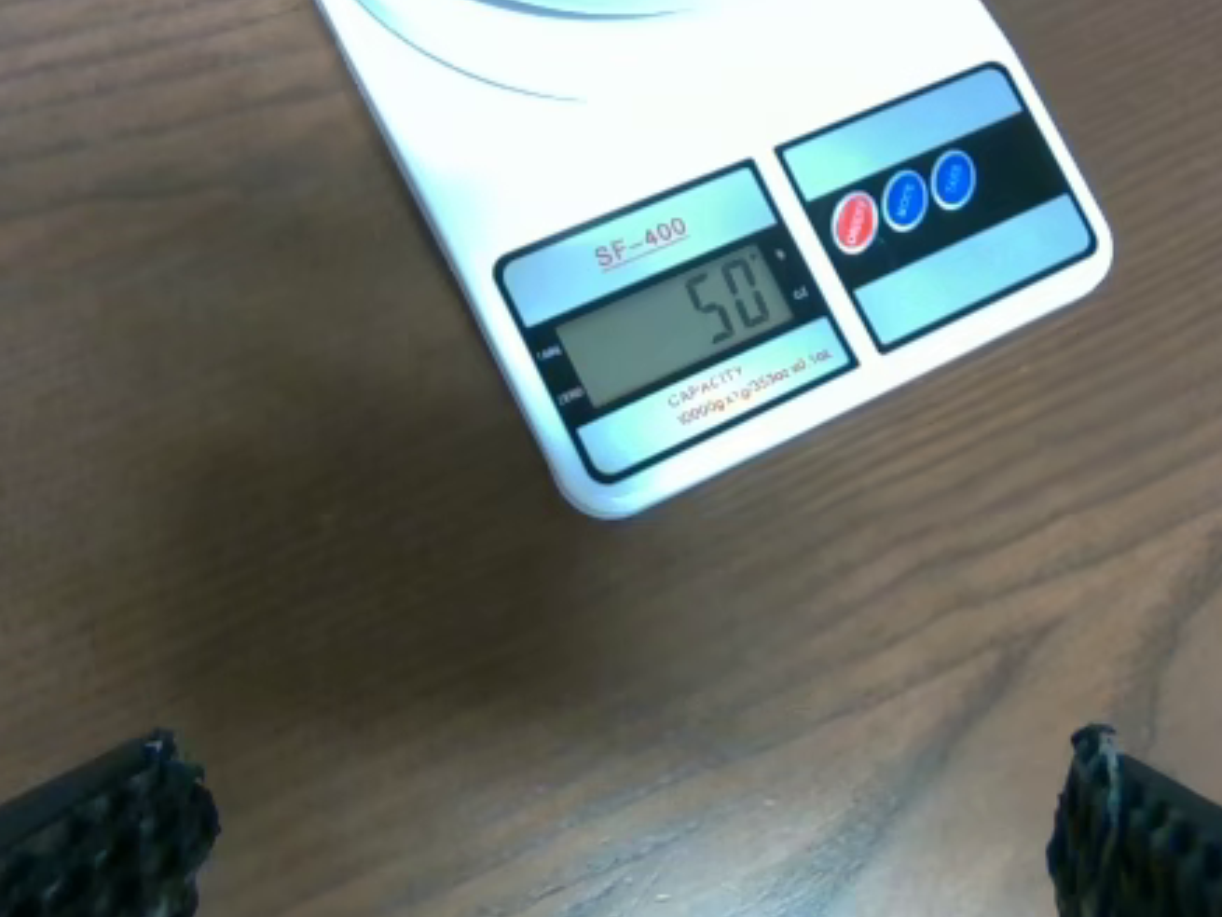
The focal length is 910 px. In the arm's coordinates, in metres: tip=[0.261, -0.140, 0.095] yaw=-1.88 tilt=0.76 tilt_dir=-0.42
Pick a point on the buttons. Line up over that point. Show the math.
Buttons: pixel (904, 194)
Going straight down, the gripper lands at: (582, 784)
Error right in the image ~ 0.071 m
Error up in the image ~ 0.135 m
Image right, in the arm's axes = (cos(yaw), sin(yaw)) = (cos(-1.88), sin(-1.88)) = (-0.304, -0.953)
Image up, in the arm's axes = (-sin(yaw), cos(yaw)) = (0.953, -0.304)
Move = error right * image right + error up * image up = 0.071 * (-0.304, -0.953) + 0.135 * (0.953, -0.304) = (0.107, -0.109) m
New position = tip + move = (0.261, -0.140) + (0.107, -0.109) = (0.368, -0.249) m
Length of the move = sqrt(0.107**2 + (-0.109)**2) = 0.153 m
Lined up to begin with (within 0.02 m)? 0.153 >= 0.02, so no
